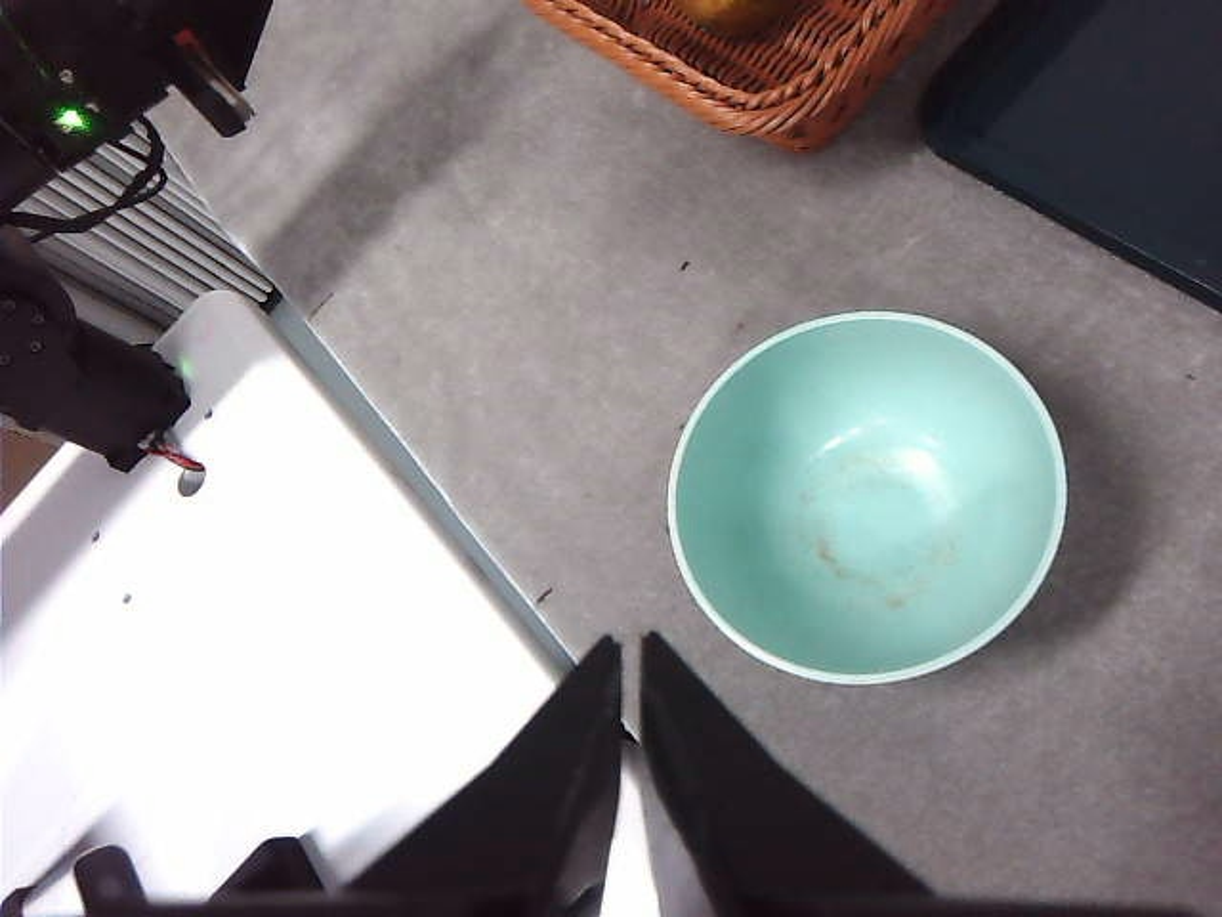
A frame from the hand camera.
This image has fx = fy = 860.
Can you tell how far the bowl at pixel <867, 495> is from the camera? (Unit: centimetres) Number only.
31.9
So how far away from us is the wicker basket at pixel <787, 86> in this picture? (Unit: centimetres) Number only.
31.7
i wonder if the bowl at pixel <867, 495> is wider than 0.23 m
nope
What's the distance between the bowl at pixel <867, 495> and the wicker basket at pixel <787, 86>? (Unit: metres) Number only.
0.153
